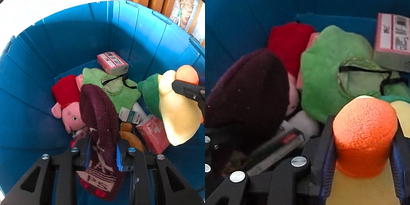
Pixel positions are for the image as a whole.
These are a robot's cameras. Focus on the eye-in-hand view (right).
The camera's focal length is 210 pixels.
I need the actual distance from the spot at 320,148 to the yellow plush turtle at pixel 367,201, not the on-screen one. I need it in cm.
Approximately 4.6 cm.
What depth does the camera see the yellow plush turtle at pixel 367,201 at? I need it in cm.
Somewhere near 10.5 cm.
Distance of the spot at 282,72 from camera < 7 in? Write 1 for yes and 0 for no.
0
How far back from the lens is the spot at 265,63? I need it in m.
That's 0.202 m.
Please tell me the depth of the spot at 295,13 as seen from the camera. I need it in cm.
It's 50.8 cm away.
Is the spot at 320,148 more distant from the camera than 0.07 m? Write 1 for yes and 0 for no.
1
